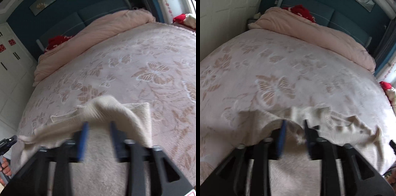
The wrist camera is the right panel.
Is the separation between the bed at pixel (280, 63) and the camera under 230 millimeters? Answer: no
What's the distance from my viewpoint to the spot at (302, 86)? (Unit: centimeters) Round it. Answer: 33 centimeters
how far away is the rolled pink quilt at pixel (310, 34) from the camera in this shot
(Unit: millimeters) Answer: 686 millimeters
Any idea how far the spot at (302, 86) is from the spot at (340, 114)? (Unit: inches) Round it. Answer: 7 inches
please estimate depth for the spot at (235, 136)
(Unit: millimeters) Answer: 164 millimeters
